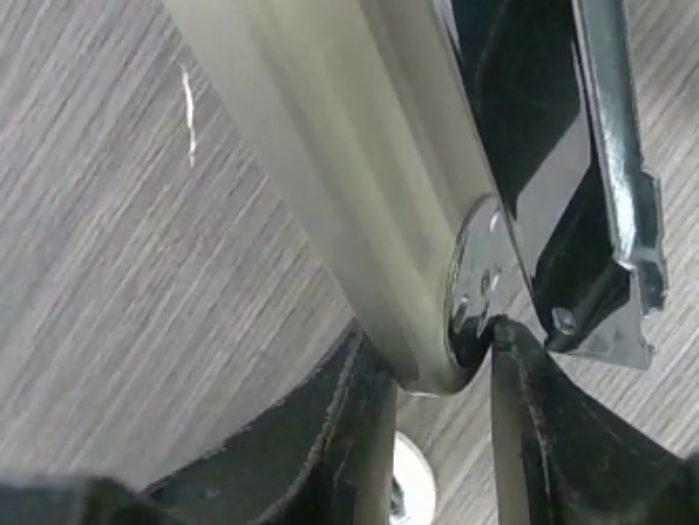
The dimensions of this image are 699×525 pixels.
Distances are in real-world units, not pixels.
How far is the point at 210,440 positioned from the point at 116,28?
0.363 ft

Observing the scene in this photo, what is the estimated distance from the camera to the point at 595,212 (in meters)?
0.112

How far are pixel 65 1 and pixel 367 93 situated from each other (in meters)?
0.155

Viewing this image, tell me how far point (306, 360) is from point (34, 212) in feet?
0.273

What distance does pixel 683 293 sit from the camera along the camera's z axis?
0.193 meters

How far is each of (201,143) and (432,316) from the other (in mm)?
120

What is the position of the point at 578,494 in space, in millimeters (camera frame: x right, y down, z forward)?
(20, 20, 69)

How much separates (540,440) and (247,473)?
3.1 cm

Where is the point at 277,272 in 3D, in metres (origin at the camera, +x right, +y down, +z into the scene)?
(-0.018, 0.003, 0.216)

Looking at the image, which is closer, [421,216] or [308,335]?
[421,216]

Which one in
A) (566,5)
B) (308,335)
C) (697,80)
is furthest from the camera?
(308,335)

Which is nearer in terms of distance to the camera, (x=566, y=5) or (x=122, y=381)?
(x=566, y=5)

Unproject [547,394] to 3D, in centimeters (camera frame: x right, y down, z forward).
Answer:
(2.5, 1.7, 10.3)

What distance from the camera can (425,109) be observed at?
107 millimetres

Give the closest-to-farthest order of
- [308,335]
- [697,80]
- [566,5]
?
[566,5]
[697,80]
[308,335]

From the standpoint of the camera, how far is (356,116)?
0.312 ft

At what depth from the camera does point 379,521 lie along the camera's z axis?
11.1 centimetres

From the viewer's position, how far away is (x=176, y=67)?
0.713 feet

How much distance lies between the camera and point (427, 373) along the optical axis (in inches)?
4.72

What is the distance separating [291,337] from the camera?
0.217 metres

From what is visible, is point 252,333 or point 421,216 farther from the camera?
point 252,333

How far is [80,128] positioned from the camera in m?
0.225
